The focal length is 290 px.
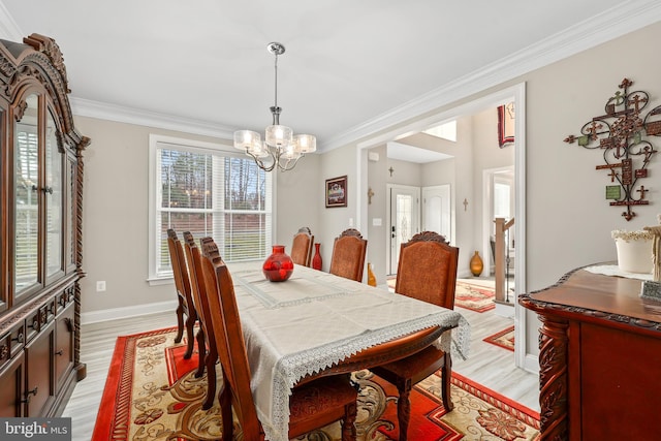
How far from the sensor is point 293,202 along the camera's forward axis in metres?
4.73

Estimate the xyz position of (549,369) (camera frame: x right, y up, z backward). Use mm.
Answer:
(626, -424, -823)

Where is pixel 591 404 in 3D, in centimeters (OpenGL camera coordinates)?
(69, -49, -76)

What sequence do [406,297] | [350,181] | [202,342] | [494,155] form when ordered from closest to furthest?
1. [406,297]
2. [202,342]
3. [350,181]
4. [494,155]

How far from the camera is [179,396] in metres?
1.93

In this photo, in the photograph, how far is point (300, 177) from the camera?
480 centimetres

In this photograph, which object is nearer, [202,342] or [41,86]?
[41,86]

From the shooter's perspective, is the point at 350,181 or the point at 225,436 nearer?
the point at 225,436

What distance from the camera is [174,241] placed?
7.60ft

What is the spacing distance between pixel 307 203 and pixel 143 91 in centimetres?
266

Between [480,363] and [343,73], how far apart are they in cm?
279

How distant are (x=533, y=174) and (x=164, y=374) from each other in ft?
10.7

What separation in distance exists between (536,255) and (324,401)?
2.03m

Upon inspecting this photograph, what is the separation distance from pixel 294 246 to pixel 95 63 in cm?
251

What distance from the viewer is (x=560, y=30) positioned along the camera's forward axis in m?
2.04

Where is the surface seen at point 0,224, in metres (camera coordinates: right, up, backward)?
(-1.31, -0.02, -1.15)

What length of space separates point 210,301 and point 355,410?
74cm

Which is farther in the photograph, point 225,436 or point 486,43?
point 486,43

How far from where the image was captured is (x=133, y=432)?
1.59 meters

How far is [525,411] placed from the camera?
1771 millimetres

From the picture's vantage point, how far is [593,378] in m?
0.76

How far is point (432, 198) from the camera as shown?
6320 mm

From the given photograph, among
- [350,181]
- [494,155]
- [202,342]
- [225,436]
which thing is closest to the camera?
[225,436]
